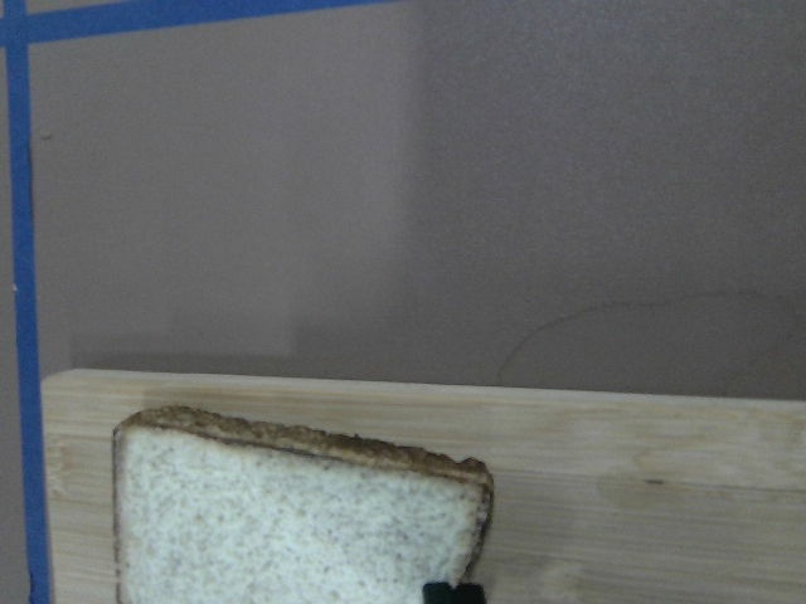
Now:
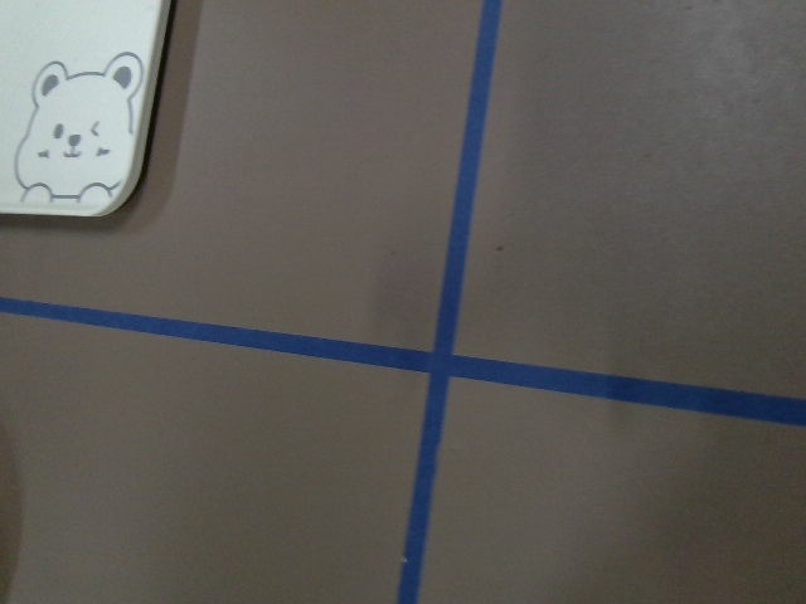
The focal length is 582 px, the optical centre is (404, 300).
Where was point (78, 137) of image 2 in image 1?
out of view
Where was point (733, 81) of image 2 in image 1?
out of view
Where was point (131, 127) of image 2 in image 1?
out of view
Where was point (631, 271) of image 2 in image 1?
out of view
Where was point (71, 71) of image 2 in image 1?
out of view
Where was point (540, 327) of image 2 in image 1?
out of view
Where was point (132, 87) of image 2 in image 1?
out of view
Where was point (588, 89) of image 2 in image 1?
out of view
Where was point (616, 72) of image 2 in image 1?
out of view
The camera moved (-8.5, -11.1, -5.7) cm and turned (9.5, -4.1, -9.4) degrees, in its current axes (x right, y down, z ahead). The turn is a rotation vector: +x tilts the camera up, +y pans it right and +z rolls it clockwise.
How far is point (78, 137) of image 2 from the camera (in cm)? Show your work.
In image 1: out of view, so can't triangulate
Depth ≈ 36.6 cm
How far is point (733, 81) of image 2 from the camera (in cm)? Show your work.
In image 1: out of view, so can't triangulate
Depth ≈ 25.2 cm
